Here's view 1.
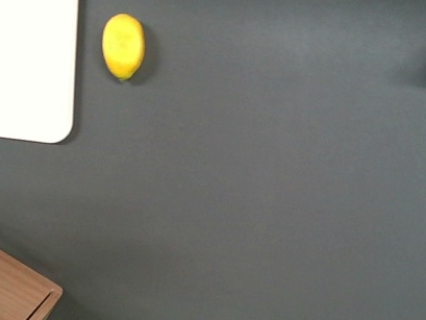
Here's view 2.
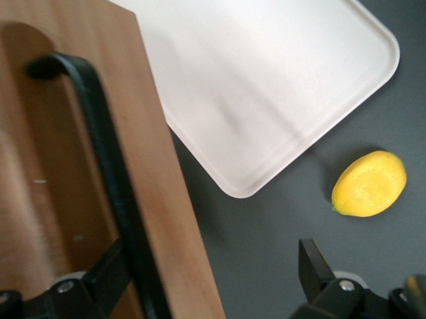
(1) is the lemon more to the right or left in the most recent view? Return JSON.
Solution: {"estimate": "right"}
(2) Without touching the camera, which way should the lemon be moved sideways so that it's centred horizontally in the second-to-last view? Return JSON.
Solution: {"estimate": "right"}
